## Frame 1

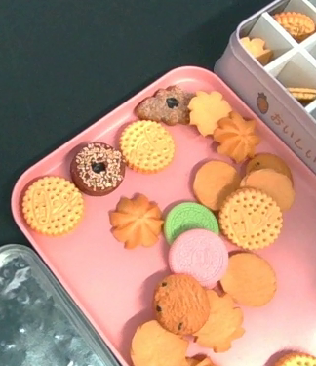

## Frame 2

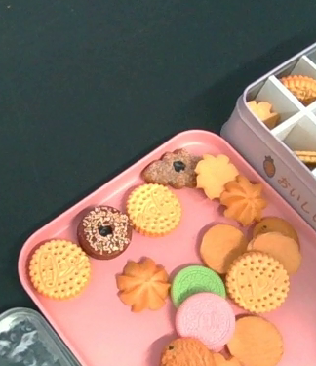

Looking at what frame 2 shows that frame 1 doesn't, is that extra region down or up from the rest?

up

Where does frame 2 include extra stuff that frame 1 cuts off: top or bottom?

top

